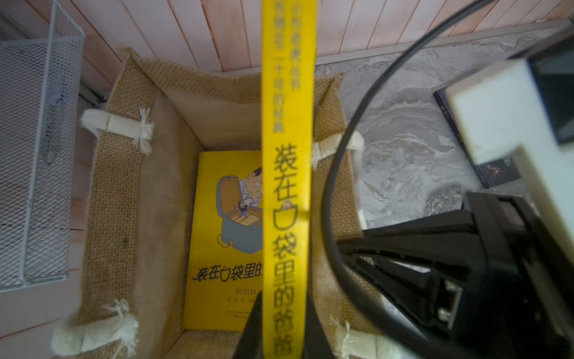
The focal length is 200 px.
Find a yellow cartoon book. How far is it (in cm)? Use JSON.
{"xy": [287, 173], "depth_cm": 5.1}
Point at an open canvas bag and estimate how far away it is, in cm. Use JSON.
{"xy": [114, 201], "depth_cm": 15.8}
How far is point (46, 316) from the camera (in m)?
0.309
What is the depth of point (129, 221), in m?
0.163
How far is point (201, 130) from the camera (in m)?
0.258
